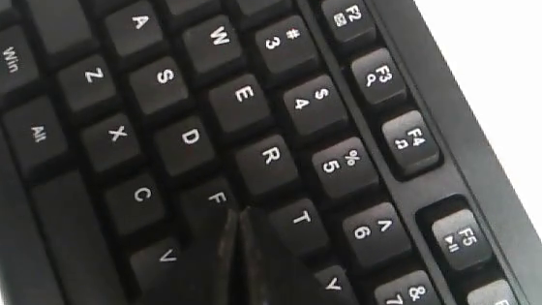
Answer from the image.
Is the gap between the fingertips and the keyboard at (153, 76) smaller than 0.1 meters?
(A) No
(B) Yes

(B) Yes

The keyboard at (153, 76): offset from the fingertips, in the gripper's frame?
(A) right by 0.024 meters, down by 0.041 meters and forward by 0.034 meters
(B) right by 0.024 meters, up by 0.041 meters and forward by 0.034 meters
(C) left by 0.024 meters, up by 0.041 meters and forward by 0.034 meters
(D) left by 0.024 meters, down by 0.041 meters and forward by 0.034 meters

(C) left by 0.024 meters, up by 0.041 meters and forward by 0.034 meters

